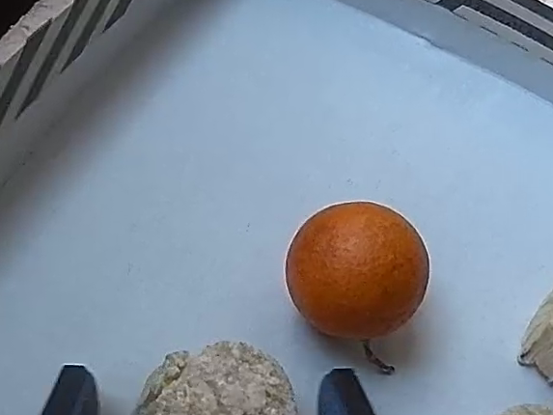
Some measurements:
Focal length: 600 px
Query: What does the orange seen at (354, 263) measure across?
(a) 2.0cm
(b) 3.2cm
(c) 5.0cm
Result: (b) 3.2cm
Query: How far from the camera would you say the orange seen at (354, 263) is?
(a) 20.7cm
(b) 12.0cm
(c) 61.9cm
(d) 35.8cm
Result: (b) 12.0cm
